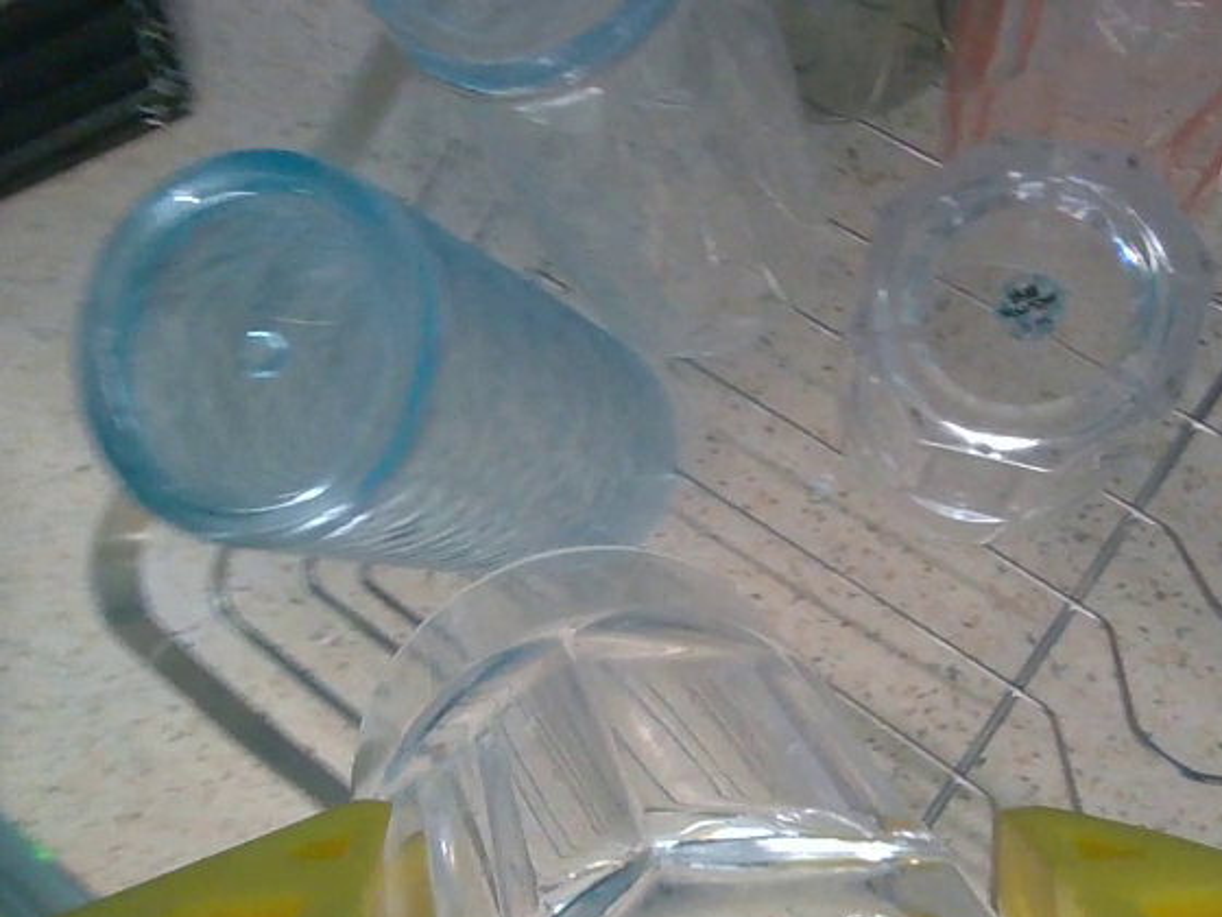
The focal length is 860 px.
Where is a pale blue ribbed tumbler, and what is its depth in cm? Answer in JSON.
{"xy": [372, 372], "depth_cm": 13.1}
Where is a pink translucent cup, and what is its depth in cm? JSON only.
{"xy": [1135, 66], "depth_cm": 15.7}
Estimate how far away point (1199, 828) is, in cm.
25.8
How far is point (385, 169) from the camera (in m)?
0.316
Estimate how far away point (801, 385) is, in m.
0.284
